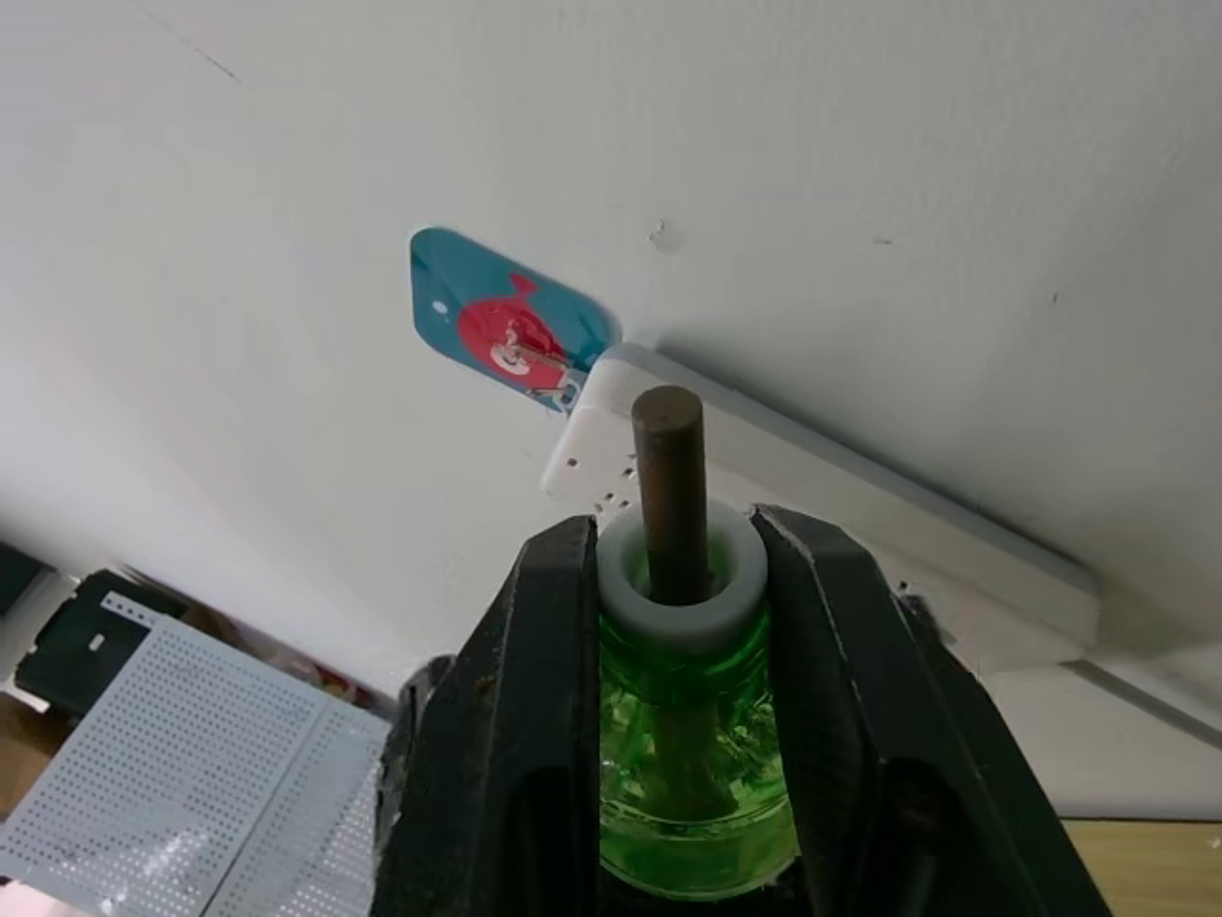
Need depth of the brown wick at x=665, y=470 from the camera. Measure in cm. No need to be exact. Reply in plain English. 8 cm from the camera.
